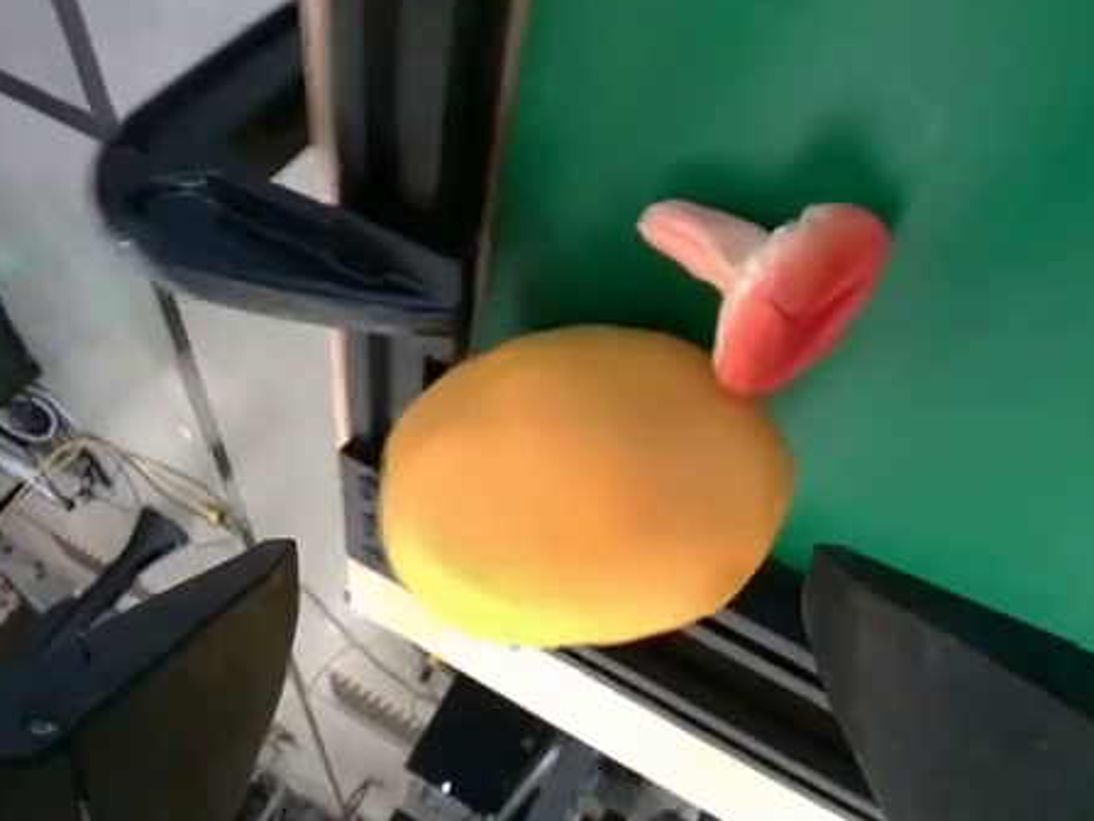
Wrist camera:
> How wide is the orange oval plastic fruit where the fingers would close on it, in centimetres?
6.7 cm
